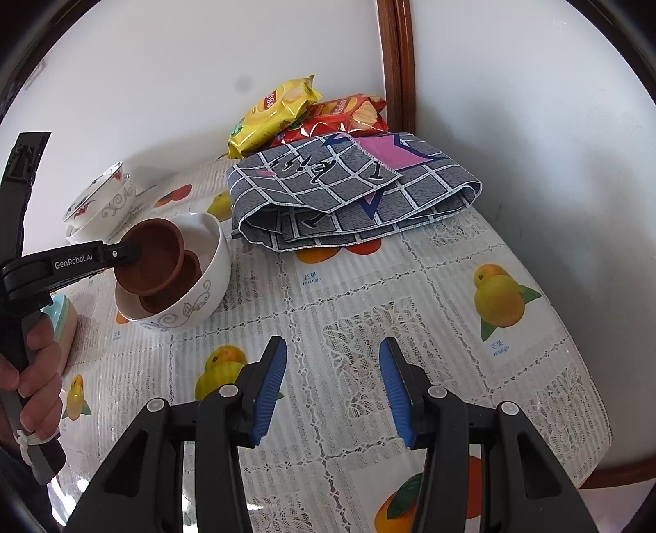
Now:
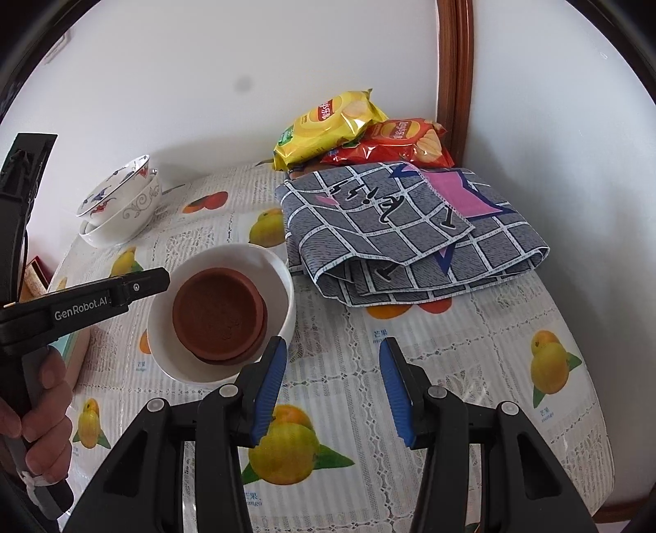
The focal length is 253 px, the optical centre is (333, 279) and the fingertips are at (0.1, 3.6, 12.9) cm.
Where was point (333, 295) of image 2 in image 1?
[259, 241]
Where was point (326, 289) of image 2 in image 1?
[254, 238]
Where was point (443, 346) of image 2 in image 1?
[371, 282]
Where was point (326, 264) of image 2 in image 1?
[246, 213]
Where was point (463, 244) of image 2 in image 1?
[390, 191]
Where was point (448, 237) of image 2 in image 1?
[373, 186]
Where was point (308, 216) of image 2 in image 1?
[243, 184]
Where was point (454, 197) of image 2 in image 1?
[384, 155]
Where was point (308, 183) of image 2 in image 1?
[251, 162]
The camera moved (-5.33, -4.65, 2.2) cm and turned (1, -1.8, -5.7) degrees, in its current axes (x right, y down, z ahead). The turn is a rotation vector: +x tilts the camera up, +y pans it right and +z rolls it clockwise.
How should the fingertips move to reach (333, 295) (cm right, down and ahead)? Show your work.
Same point in image 1: (259, 241)
Lens distortion: small
With the camera's turn undone = (259, 241) rotated by (-1, 1.8, 5.7) degrees = (272, 239)
Disparity in x = 272 − 333 = -61 px
Pixels from centre = 272 − 333 = -61 px
Depth = (focal length × move right − pixels from centre × move ahead) / disparity = (253 × (-5.33) − (-61) × 2.2) / (-61) = (-1348.49 − (-134.2)) / (-61) = -1214.29 / (-61) = 19.9 cm
Right of the camera = (x − centre x) × depth / focal length = (333 − 333) × 19.9 / 253 = 0.0 cm
Down from the camera = (y − centre y) × depth / focal length = (295 − 279) × 19.9 / 253 = 1.3 cm
From the fingertips = (right, down, depth) − fingertips = (0.0, 1.3, 19.9) − (0.1, 3.6, 12.9) = (-0.1, -2.3, 7.0) cm
Would closing now pinch that exact spot? no
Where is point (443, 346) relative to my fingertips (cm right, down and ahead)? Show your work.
Same point in image 1: (371, 282)
Lens distortion: too large to triangulate
Depth by eye ≈ 19.3 cm
Right of the camera ≈ 9.2 cm
Down from the camera ≈ 5.6 cm
From the fingertips = (right, down, depth) − fingertips = (9.2, 5.6, 19.3) − (0.1, 3.6, 12.9) = (9.1, 2.0, 6.4) cm
Would closing now pinch that exact spot? no
